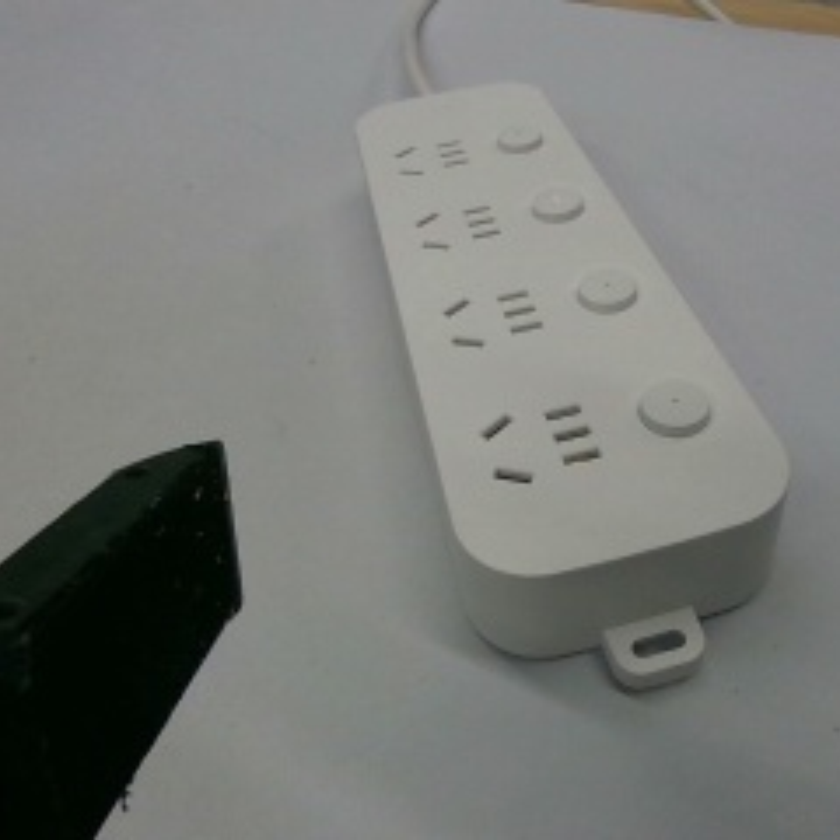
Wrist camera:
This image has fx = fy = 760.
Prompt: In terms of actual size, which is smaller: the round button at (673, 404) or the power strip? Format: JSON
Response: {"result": "round button"}

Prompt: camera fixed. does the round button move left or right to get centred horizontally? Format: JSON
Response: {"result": "left"}

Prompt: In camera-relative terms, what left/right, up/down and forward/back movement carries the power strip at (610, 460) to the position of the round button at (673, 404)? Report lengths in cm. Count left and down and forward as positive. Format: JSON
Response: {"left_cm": -1.4, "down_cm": -1.1, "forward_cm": 0.6}

